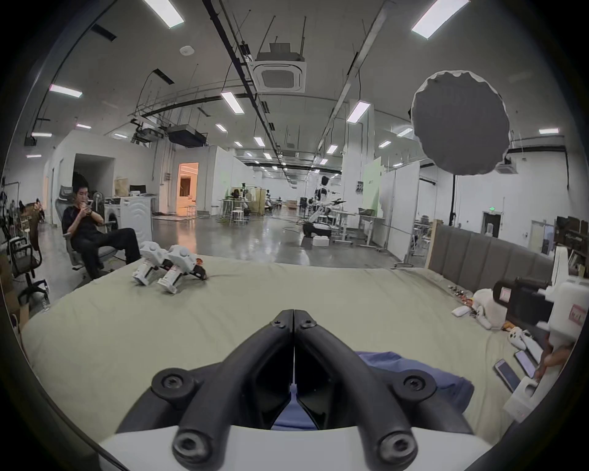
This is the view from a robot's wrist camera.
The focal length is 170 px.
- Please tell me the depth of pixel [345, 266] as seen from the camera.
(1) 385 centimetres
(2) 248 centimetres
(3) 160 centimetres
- 2
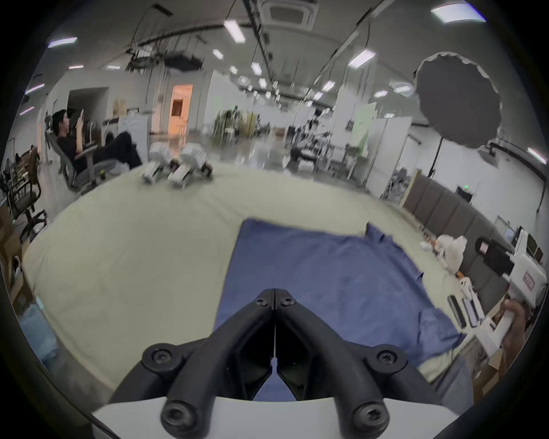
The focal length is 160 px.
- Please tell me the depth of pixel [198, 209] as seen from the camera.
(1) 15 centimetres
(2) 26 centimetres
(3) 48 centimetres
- 3
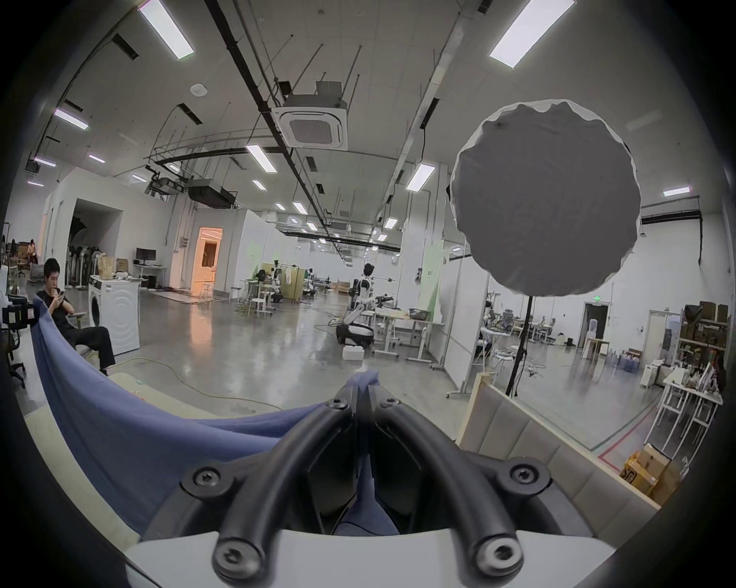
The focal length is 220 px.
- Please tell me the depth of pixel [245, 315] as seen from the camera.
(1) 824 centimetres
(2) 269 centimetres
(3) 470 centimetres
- 3
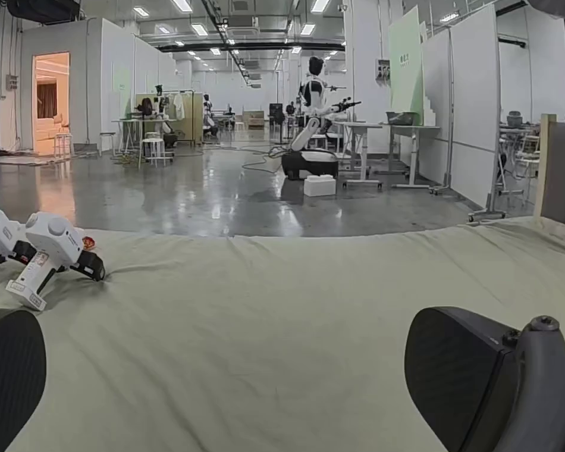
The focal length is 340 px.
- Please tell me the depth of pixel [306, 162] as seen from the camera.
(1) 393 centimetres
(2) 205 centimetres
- 1
